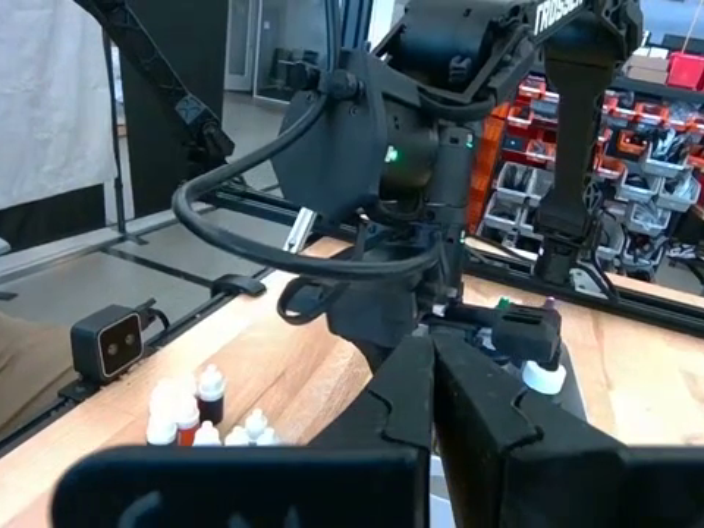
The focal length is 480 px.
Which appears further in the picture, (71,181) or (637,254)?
(71,181)

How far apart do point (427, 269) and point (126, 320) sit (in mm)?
269

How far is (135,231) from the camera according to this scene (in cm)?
274.7

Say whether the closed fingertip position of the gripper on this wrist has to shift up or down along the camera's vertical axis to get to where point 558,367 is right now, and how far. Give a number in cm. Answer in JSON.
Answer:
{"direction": "down", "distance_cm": 5.5}

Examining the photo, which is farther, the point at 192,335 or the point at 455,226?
the point at 192,335

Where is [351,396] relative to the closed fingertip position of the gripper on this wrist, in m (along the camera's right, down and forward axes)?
(-0.018, 0.099, 0.314)

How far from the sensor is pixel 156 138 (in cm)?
274.4

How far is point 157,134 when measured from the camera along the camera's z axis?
8.998ft

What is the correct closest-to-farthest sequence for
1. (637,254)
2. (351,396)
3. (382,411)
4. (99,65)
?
1. (382,411)
2. (351,396)
3. (637,254)
4. (99,65)

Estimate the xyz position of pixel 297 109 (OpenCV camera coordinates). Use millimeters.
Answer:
(-26, -75, 230)

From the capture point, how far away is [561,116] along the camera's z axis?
515 millimetres

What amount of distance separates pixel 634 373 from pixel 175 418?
0.483 meters

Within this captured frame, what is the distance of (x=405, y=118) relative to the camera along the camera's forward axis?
0.768 ft

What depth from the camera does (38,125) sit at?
82.83 inches

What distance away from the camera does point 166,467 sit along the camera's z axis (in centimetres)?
3.5

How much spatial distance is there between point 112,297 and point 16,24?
43.91 inches

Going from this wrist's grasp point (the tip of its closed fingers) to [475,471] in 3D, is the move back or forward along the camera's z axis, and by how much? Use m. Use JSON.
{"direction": "back", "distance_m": 0.039}

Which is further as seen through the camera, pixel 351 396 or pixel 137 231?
pixel 137 231

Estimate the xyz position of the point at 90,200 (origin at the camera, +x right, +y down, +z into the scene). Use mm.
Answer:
(-1314, -322, 2463)

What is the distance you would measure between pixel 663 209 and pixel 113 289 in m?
2.426

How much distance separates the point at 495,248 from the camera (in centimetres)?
81.4

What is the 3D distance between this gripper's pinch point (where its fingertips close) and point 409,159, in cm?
14.8

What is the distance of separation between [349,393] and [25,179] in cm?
225.7

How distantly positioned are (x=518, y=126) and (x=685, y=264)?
4.615 ft

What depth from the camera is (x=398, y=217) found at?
0.266 m

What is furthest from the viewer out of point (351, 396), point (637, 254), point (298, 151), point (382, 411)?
point (637, 254)

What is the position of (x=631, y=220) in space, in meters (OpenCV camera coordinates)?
(1.252, -0.194, 2.028)
